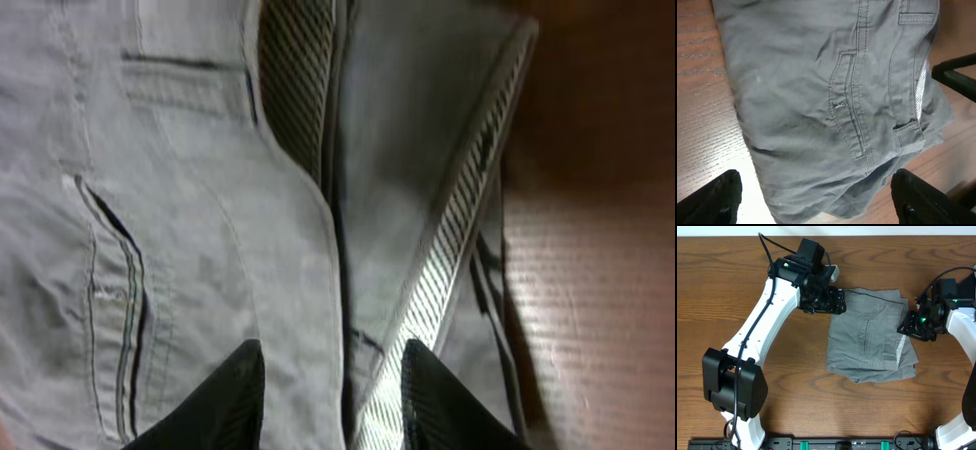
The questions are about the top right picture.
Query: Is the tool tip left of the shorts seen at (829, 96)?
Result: Yes.
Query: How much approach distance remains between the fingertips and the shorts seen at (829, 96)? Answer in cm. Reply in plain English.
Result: For the fingertips to be even with the shorts seen at (829, 96), the arm must advance 16 cm.
